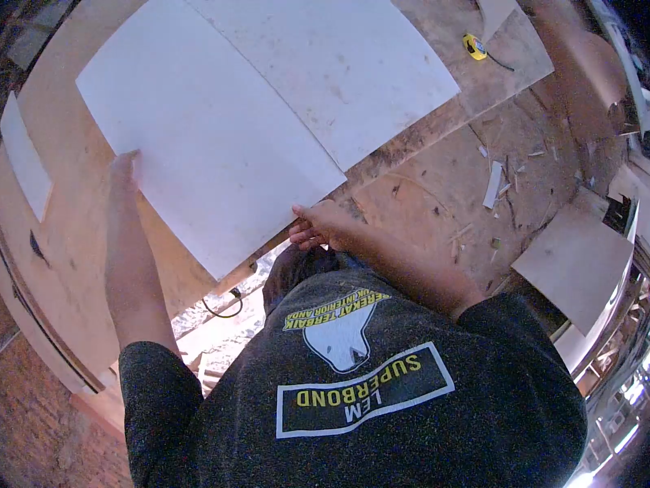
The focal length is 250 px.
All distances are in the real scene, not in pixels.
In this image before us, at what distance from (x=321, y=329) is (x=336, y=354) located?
0.153ft

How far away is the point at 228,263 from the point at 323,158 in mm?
288

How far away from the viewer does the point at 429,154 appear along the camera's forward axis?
4.300 ft

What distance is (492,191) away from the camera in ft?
4.548

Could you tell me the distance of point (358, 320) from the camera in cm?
27.2

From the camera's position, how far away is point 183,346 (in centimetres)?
148.3

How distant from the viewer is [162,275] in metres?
0.525

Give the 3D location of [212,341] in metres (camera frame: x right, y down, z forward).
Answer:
(-0.789, 0.691, 1.542)

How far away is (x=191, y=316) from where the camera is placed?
4.824ft

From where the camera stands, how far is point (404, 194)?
1.381m

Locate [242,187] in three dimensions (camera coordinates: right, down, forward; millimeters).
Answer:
(-159, -110, 460)

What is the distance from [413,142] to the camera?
0.494m

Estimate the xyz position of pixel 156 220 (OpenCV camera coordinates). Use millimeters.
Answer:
(-398, -58, 493)

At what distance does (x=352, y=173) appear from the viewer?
51.0 cm
